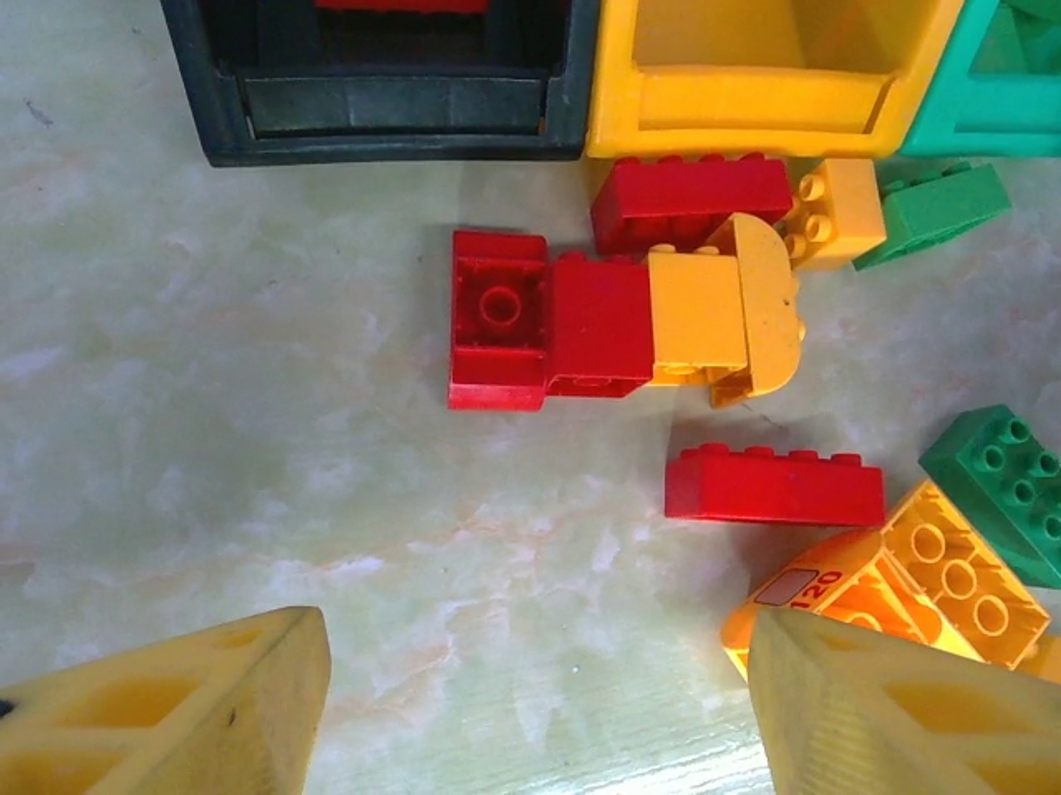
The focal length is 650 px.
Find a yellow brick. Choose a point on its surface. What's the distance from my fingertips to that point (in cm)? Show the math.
Where the fingertips would meet: at (537, 600), depth ≈ 9.5 cm
Yellow brick: at (834, 224), depth ≈ 22.9 cm
Forward = object depth − fingertip depth = 22.9 − 9.5 = 13.4 cm
Right of the fingertips ≈ 10.7 cm
Down from the fingertips ≈ -9.1 cm
Distance = √(forward² + right² + down²) = √(13.4² + 10.7² + (-9.1)²) = 19.4 cm
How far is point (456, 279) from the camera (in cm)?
21.1
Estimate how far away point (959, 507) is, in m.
0.244
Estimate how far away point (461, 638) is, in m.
0.211
